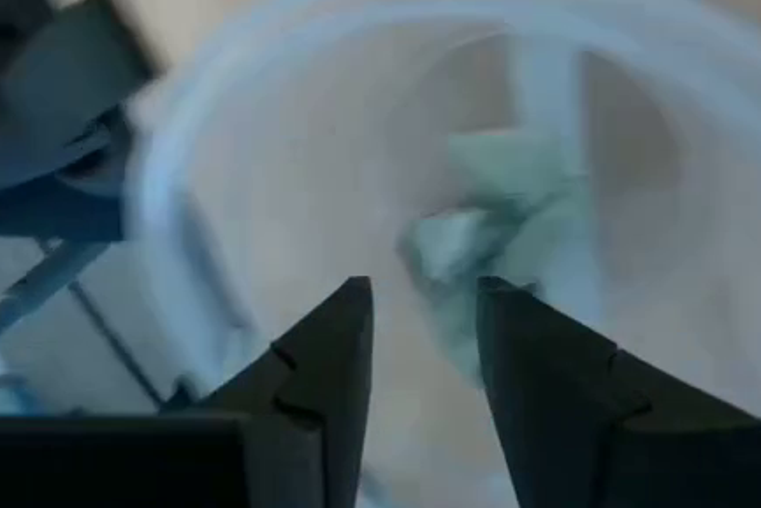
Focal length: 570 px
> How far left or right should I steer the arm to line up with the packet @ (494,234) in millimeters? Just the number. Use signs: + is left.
-19
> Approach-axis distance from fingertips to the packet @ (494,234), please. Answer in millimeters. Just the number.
25
